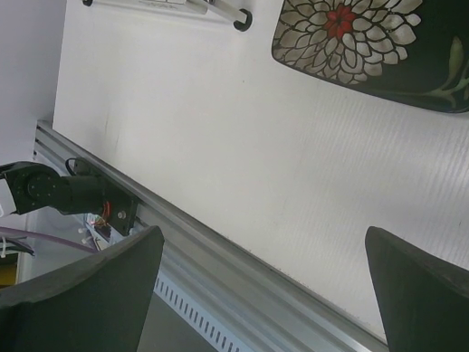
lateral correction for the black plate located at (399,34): Right
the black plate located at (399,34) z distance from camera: 283 millimetres
